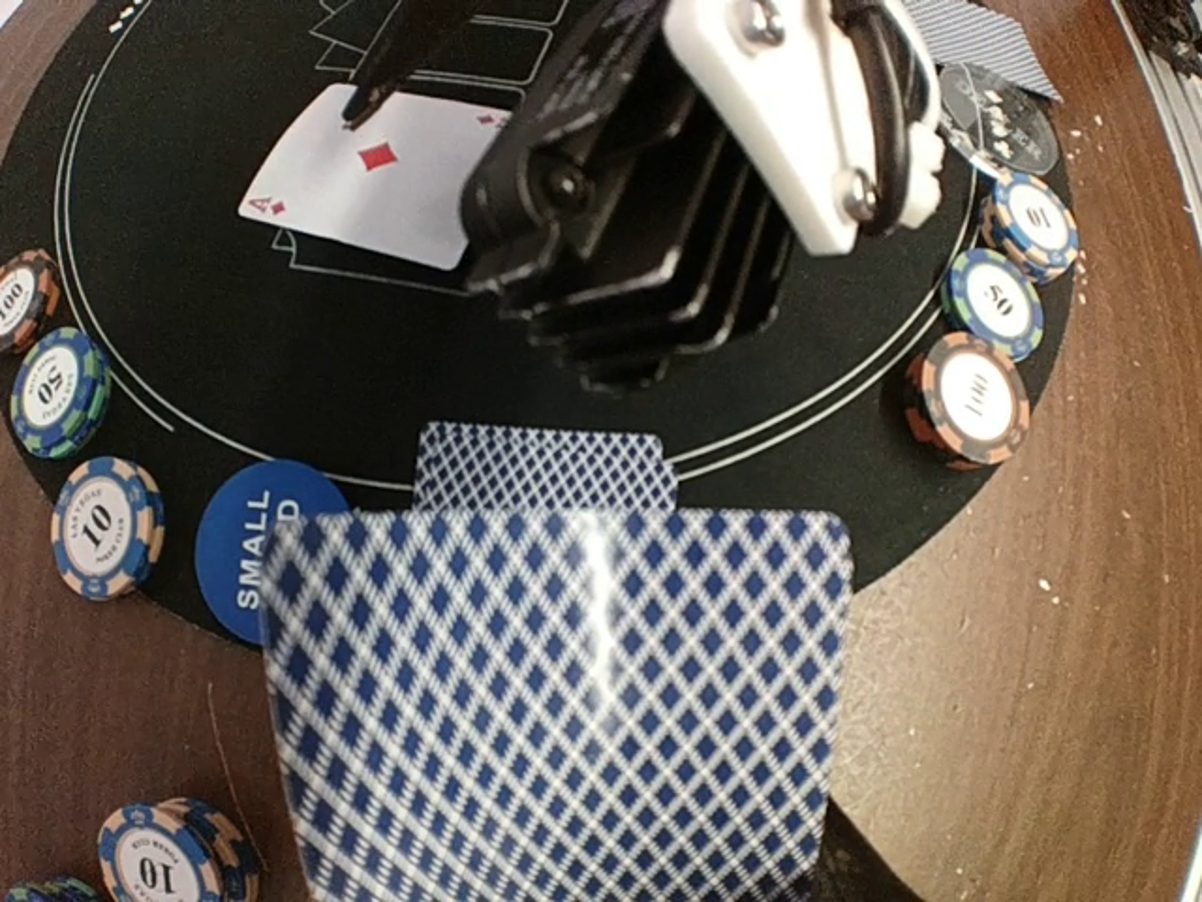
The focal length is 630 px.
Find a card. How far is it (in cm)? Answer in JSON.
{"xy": [474, 465], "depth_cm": 15.6}
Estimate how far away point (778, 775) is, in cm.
6.0
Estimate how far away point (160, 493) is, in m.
0.148
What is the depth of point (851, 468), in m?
0.167
